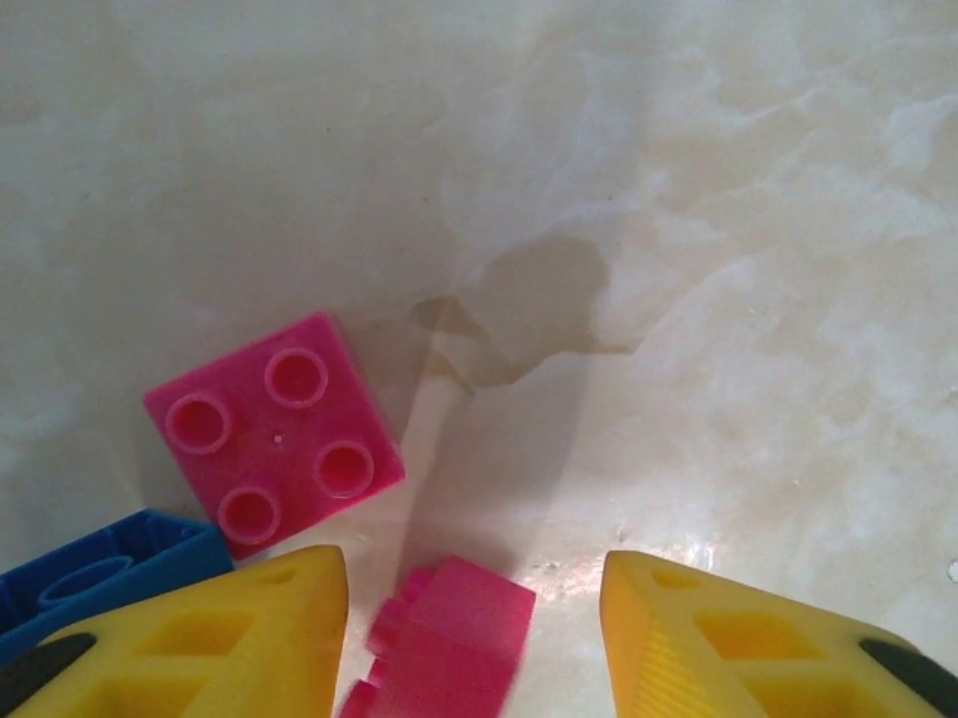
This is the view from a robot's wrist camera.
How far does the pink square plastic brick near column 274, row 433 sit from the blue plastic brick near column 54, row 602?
3.6cm.
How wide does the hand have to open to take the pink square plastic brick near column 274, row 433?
3.1cm.
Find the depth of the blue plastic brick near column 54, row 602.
7.9cm.
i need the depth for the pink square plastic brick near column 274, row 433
9.2cm.
